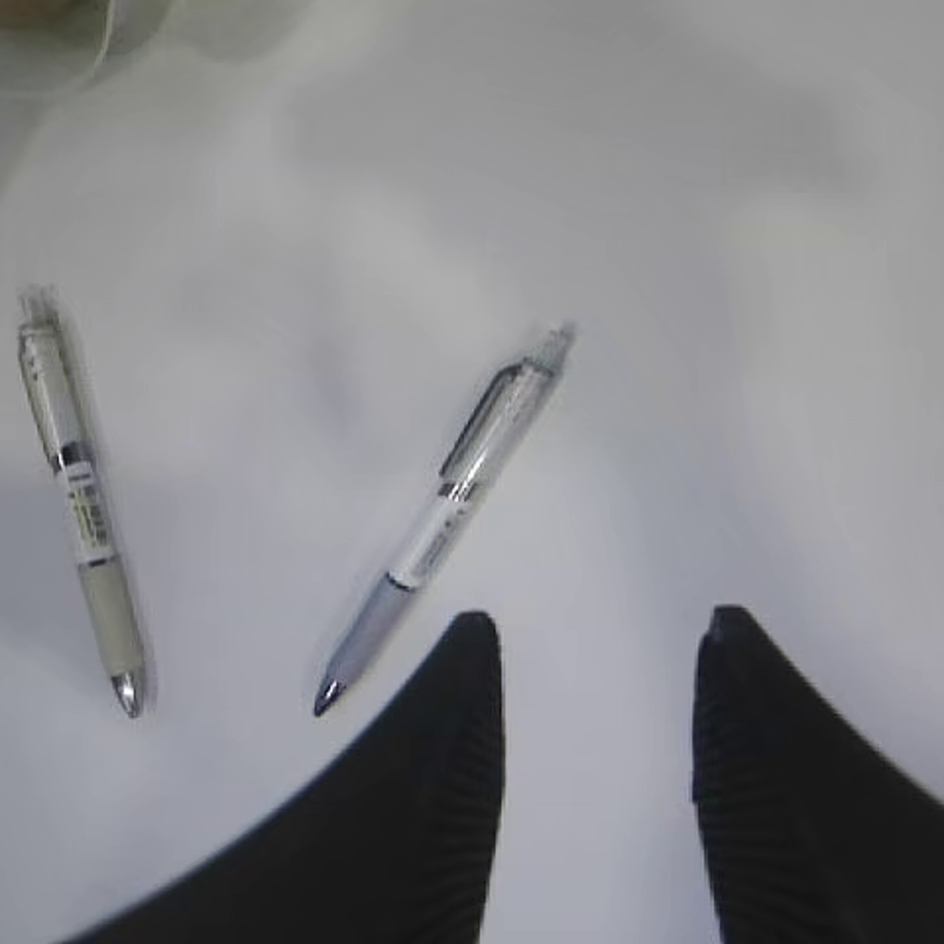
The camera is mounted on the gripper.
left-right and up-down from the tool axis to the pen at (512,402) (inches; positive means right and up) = [-0.8, -1.6]
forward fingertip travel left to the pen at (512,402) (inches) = 7.0
